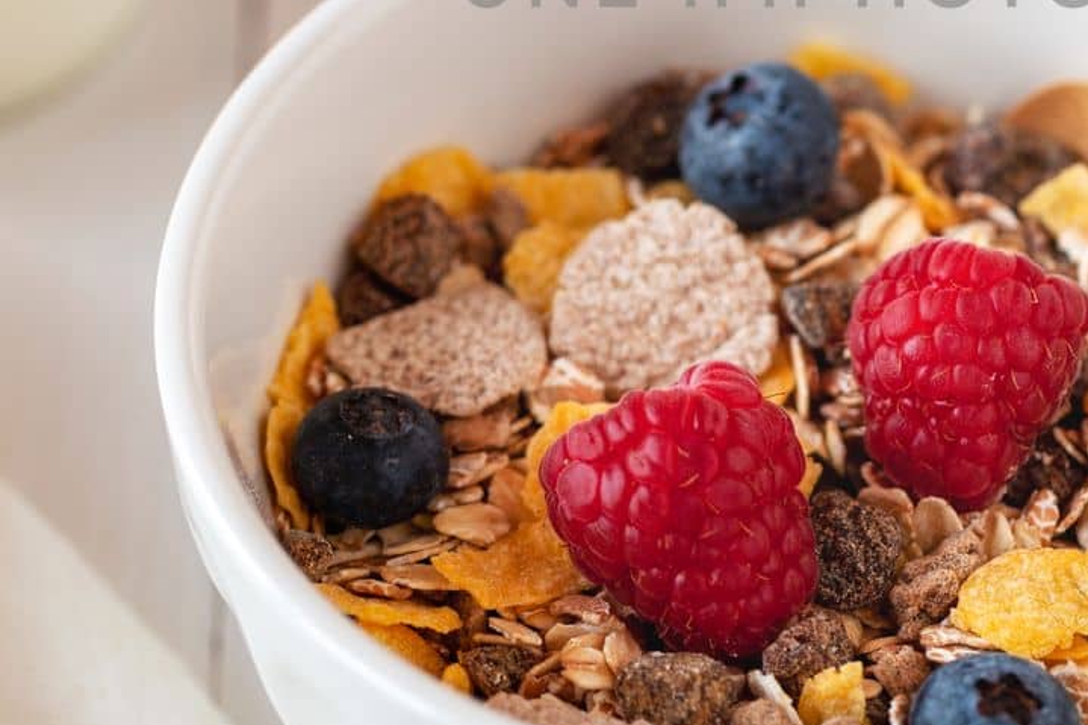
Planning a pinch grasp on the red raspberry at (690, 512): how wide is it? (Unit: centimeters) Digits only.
2.5
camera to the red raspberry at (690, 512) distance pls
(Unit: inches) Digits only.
16.7
